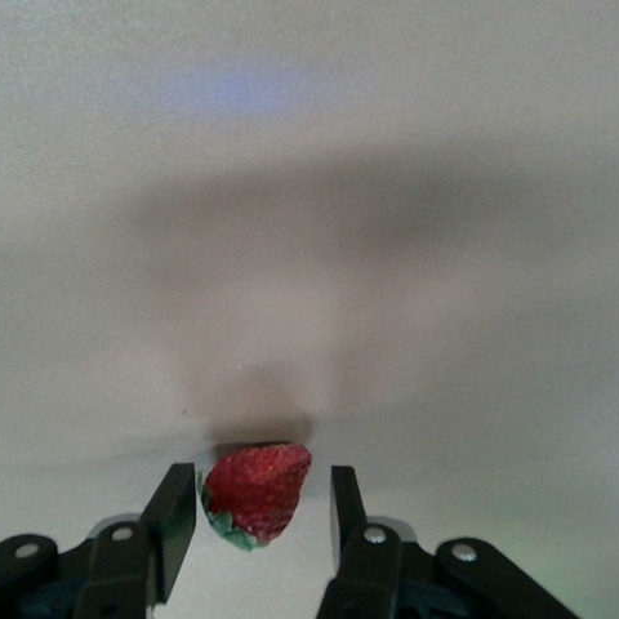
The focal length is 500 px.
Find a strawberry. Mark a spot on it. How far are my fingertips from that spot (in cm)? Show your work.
Where the fingertips would meet: at (265, 493), depth ≈ 16.4 cm
Strawberry: at (250, 489), depth ≈ 15.0 cm
Ahead = object depth − fingertip depth = 15.0 − 16.4 = -1.4 cm
Right of the fingertips ≈ -0.4 cm
Down from the fingertips ≈ -0.6 cm
Distance = √(ahead² + right² + down²) = √((-1.4)² + (-0.4)² + (-0.6)²) = 1.6 cm
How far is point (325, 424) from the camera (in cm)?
16.4
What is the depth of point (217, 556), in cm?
18.7
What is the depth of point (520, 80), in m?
0.12
